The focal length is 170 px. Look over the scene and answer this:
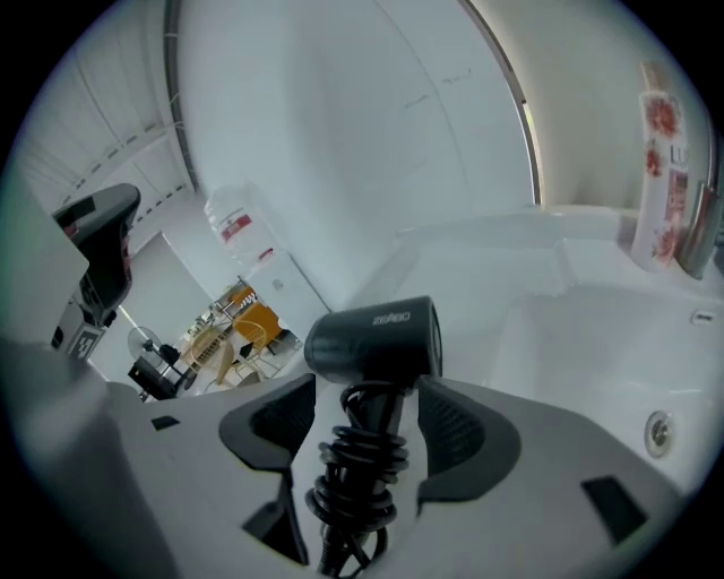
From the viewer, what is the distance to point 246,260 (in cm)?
97.3

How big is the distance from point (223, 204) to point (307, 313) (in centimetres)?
91.4

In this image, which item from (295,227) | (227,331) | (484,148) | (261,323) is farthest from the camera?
(227,331)

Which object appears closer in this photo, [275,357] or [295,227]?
[295,227]

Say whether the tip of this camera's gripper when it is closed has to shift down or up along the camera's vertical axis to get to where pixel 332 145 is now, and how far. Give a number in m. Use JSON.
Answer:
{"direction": "up", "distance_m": 0.427}

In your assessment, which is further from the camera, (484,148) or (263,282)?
(263,282)

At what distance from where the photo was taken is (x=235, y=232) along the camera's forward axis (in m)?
0.868

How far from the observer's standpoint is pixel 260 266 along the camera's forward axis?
97.6cm

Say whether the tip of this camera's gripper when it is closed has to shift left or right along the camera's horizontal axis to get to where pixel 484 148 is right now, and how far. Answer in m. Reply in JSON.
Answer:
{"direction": "right", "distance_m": 0.203}

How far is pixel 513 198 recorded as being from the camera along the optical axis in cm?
22.1

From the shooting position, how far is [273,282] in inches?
40.03

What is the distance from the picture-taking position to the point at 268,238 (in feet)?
3.312

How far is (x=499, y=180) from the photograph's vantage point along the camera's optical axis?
0.708 ft

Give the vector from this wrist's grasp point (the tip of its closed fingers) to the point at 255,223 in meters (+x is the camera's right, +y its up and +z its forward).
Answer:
(-0.676, 0.469, 0.823)

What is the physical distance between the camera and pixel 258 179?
0.694 meters

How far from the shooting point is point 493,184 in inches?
8.97

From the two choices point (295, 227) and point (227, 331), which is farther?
point (227, 331)

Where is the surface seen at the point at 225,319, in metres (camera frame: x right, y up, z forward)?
(-3.485, -0.759, 3.594)

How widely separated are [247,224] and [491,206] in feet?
3.861

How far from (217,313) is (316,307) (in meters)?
4.051

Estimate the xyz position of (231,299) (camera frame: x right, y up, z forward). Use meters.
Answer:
(-3.351, -0.245, 3.689)

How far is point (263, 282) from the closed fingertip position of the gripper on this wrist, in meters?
1.077

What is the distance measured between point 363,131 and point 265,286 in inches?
39.05

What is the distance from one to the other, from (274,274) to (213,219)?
52.4 centimetres

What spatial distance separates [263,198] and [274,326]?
1393mm

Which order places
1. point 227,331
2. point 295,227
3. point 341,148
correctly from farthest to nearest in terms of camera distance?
point 227,331, point 295,227, point 341,148

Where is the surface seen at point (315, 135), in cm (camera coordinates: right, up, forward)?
(-13.4, 42.7, 36.7)
